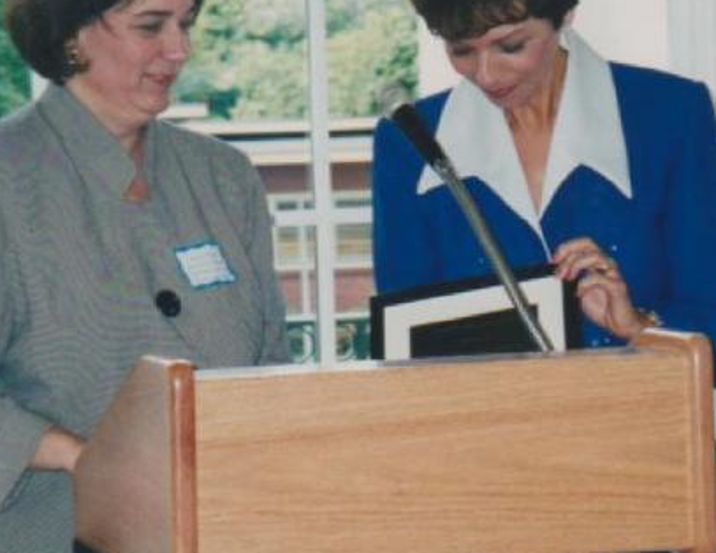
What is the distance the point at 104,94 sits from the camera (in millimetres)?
4211

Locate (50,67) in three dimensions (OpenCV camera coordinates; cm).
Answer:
(-38, -26, 426)

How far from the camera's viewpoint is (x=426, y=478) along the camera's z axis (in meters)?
2.72

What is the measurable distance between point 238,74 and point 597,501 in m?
2.79

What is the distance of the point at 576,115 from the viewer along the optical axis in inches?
174

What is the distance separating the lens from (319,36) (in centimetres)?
559

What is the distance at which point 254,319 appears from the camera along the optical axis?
13.6 feet

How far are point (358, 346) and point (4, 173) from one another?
1767 millimetres

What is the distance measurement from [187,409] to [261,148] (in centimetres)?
301

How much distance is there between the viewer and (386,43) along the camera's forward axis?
567 cm

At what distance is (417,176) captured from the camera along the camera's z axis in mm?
4349

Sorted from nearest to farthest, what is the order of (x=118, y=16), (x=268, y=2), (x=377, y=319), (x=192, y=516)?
(x=192, y=516) → (x=377, y=319) → (x=118, y=16) → (x=268, y=2)

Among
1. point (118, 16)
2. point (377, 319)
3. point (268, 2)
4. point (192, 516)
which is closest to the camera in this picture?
point (192, 516)

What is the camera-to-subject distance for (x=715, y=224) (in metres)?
4.32

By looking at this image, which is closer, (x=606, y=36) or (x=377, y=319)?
(x=377, y=319)

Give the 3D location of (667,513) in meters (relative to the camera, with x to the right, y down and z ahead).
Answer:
(0.26, 0.20, 2.89)

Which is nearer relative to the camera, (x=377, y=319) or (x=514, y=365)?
(x=514, y=365)

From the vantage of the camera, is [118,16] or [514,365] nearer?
[514,365]

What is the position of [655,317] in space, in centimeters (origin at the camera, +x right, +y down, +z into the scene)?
(35, 5, 406)

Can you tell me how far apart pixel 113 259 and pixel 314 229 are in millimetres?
1695

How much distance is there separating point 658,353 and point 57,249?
1183 millimetres

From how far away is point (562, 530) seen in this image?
2800mm

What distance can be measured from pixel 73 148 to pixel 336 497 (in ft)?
4.87
